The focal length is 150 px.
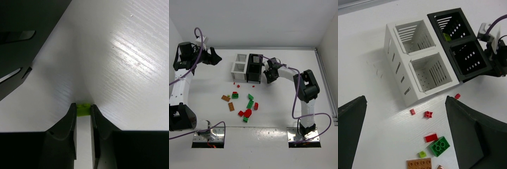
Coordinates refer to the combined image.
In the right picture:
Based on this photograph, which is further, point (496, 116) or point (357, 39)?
point (496, 116)

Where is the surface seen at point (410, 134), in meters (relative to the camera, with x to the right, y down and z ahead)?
(-0.034, 0.136, 0.420)

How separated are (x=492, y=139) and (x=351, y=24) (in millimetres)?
505

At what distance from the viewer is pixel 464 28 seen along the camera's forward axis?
422 mm

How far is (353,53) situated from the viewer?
17.03 inches

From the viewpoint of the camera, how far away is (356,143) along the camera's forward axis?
0.124 metres

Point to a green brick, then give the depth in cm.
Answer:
[441,145], 42.6 cm

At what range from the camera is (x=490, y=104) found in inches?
20.65

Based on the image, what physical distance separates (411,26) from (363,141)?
0.314 meters

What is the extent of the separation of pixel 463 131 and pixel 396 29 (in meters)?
0.320

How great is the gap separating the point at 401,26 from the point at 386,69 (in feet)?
0.461

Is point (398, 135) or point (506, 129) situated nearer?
point (506, 129)

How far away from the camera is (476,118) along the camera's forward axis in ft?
0.298

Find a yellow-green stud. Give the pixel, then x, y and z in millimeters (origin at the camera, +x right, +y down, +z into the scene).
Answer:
(422, 155), at (-1, 187, 411)

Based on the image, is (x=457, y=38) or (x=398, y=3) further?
(x=398, y=3)

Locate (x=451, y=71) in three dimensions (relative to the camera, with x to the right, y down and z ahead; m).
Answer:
(0.066, -0.030, 0.360)

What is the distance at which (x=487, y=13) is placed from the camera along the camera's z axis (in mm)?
642

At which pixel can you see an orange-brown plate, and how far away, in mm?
[420,165], 399 mm

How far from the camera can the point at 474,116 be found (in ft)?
0.311

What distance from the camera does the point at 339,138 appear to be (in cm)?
9.4
